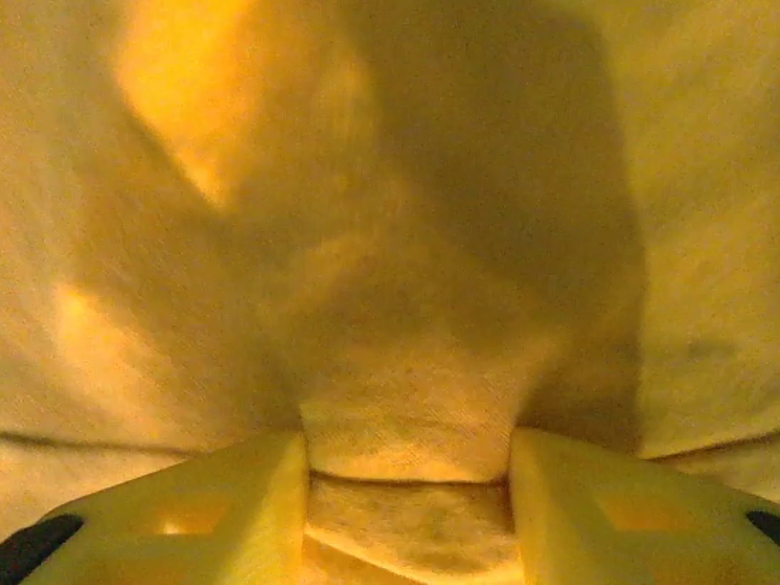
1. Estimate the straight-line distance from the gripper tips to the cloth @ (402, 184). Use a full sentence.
The straight-line distance between the gripper tips and the cloth @ (402, 184) is 1.8 inches.
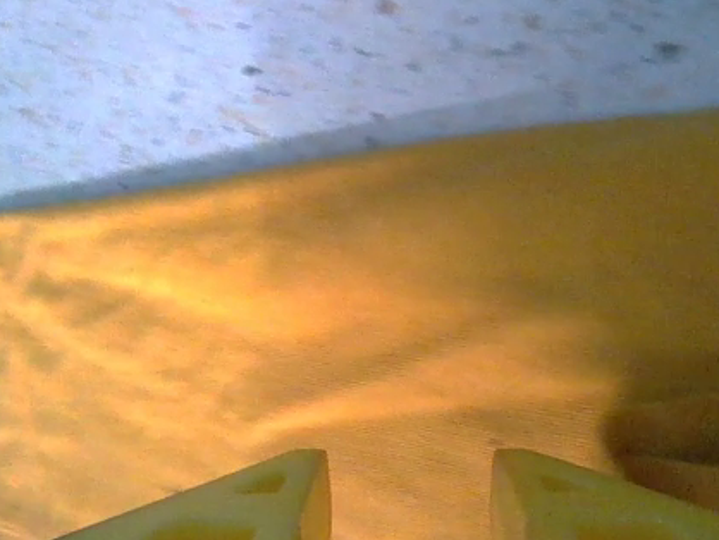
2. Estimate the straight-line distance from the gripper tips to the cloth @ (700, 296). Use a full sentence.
The straight-line distance between the gripper tips and the cloth @ (700, 296) is 1.9 inches.
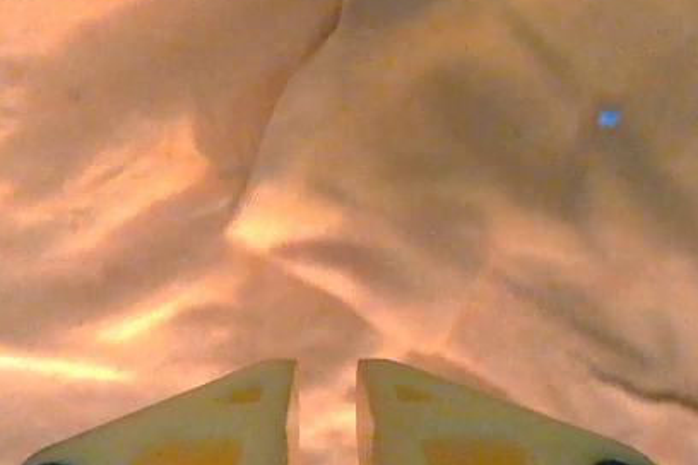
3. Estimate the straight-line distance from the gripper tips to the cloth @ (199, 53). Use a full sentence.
The straight-line distance between the gripper tips and the cloth is 2.9 inches.
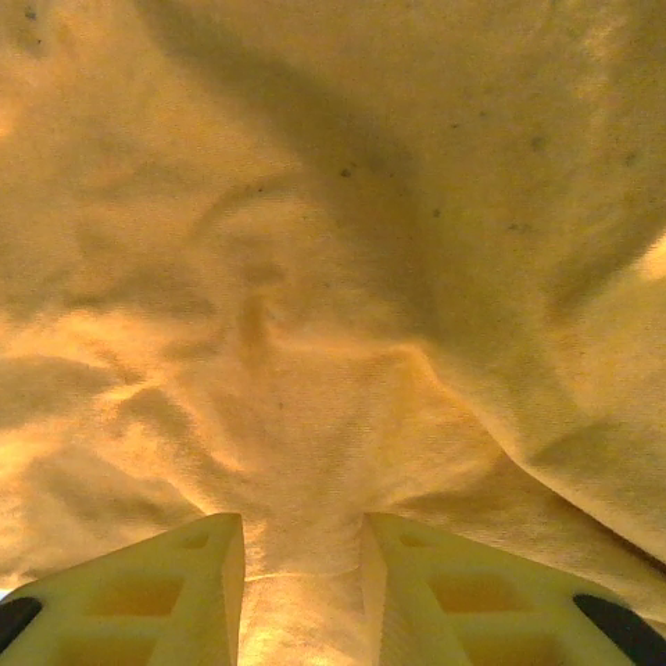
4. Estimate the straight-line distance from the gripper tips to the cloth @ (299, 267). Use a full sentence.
The straight-line distance between the gripper tips and the cloth is 3.0 inches.
